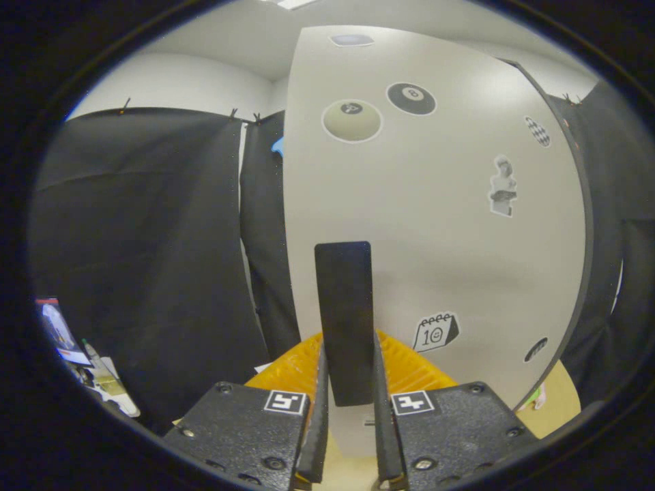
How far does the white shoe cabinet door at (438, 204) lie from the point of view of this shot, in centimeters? 17.0 cm.
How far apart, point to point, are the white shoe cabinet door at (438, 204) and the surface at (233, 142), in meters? 1.320 m.
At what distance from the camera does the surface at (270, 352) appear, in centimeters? 114.9 cm.
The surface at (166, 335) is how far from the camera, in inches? 29.1 in.
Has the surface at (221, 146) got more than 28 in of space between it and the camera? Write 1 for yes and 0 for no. 1
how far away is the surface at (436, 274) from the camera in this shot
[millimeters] 171 mm.
